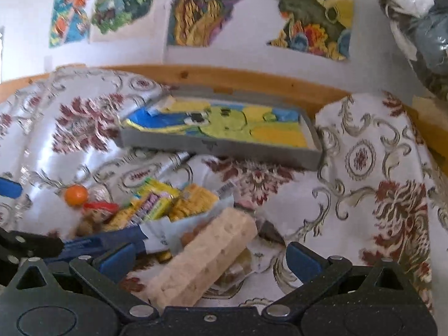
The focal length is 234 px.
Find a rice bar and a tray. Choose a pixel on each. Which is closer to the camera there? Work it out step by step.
Rice bar: pixel (205, 259), depth ≈ 19.9 cm
Tray: pixel (217, 147), depth ≈ 36.9 cm
Compare the depths: 19.9 < 36.9
Closer to the camera: rice bar
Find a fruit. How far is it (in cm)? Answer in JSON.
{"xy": [76, 194], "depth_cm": 30.0}
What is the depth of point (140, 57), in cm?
63.1
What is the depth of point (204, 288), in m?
0.19
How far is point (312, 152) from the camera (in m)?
0.34
